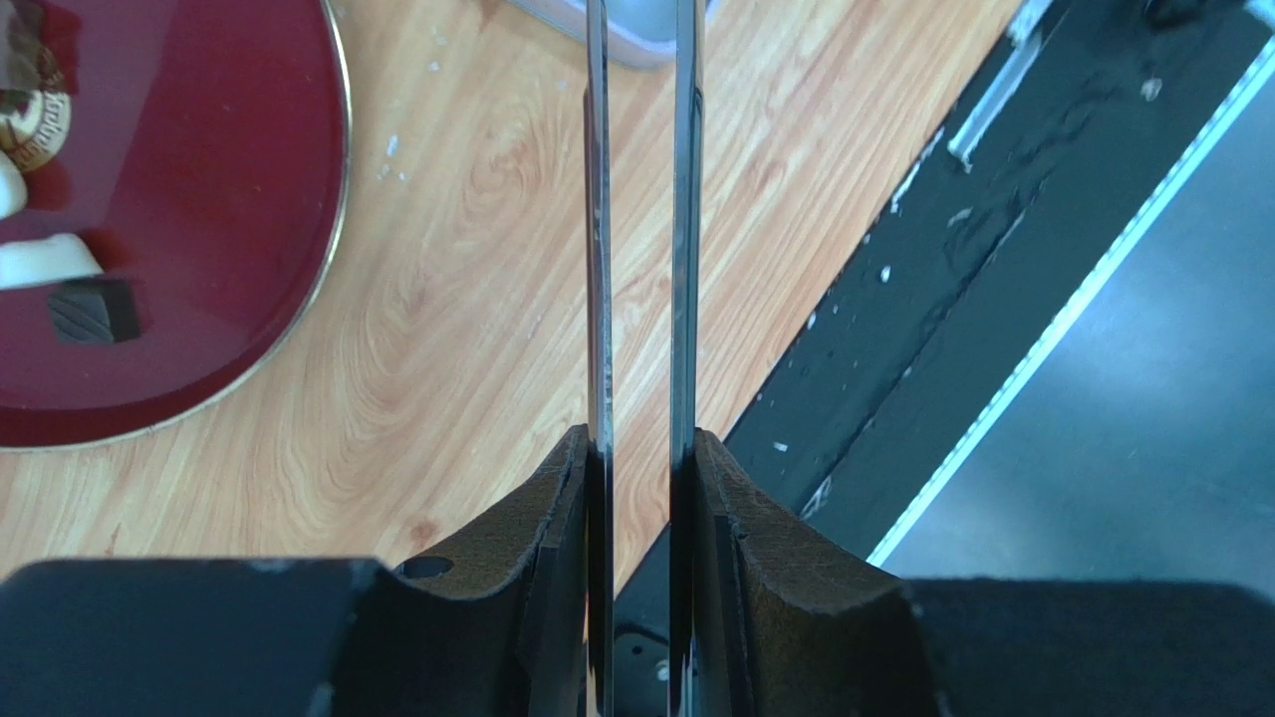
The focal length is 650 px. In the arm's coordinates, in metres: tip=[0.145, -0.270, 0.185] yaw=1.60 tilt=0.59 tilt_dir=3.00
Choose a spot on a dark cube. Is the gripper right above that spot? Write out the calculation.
Dark cube: at (91, 302)
Where the gripper would land: (606, 297)
Error right in the image ≈ -0.221 m
Error up in the image ≈ 0.005 m
Image right, in the arm's axes = (cos(yaw), sin(yaw)) = (cos(1.60), sin(1.60)) = (-0.029, 1.000)
Image up, in the arm's axes = (-sin(yaw), cos(yaw)) = (-1.000, -0.029)
Move = error right × image right + error up × image up = -0.221 × (-0.029, 1.000) + 0.005 × (-1.000, -0.029) = (0.001, -0.221) m
Goal = tip + move = (0.145, -0.270) + (0.001, -0.221) = (0.146, -0.491) m
Distance to move = √(0.001² + (-0.221)²) = 0.221 m
Lined up (within 0.02 m)? 0.221 ≥ 0.02, so no
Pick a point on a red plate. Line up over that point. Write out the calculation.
Red plate: at (174, 145)
Where the gripper would land: (606, 297)
Error right in the image ≈ -0.183 m
Error up in the image ≈ 0.069 m
Image right, in the arm's axes = (cos(yaw), sin(yaw)) = (cos(1.60), sin(1.60)) = (-0.029, 1.000)
Image up, in the arm's axes = (-sin(yaw), cos(yaw)) = (-1.000, -0.029)
Move = error right × image right + error up × image up = -0.183 × (-0.029, 1.000) + 0.069 × (-1.000, -0.029) = (-0.064, -0.185) m
Goal = tip + move = (0.145, -0.270) + (-0.064, -0.185) = (0.081, -0.455) m
Distance to move = √((-0.064)² + (-0.185)²) = 0.196 m
Already lined up (within 0.02 m)? 0.196 ≥ 0.02, so no
